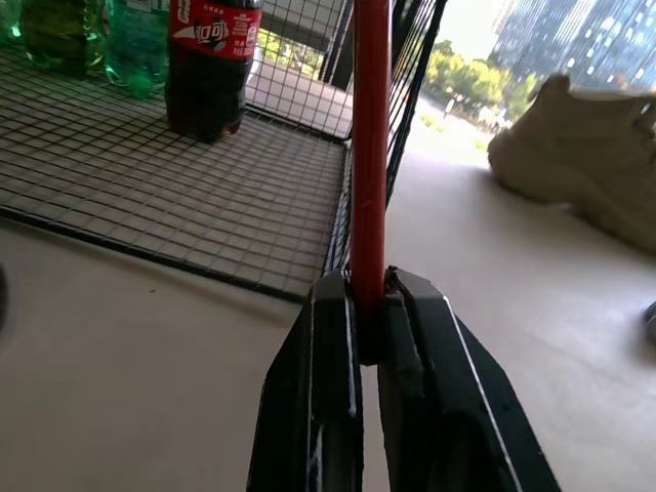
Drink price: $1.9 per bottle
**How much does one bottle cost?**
$1.9 per bottle

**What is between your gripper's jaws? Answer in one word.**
Rod

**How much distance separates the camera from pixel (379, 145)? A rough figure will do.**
0.07m.

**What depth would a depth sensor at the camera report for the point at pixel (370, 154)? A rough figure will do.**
0.07m.

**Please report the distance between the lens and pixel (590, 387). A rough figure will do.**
0.20m.

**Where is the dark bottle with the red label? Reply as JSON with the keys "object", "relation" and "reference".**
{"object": "dark bottle with red label", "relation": "in", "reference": "black wire mesh basket"}

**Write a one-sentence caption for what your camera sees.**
A black gripper reaches out over a pale surface near a beige shoe, with greenery and a tall building in the background.

